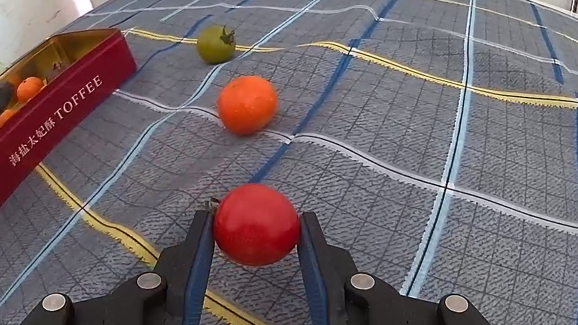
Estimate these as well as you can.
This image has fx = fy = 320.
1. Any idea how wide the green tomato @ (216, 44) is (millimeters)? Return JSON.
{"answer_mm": 39}
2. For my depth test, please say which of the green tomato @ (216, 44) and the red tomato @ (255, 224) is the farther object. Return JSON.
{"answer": "green tomato"}
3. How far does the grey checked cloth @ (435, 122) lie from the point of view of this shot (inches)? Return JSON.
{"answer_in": 7.6}
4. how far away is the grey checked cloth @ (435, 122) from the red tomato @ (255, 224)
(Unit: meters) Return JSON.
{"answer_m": 0.157}
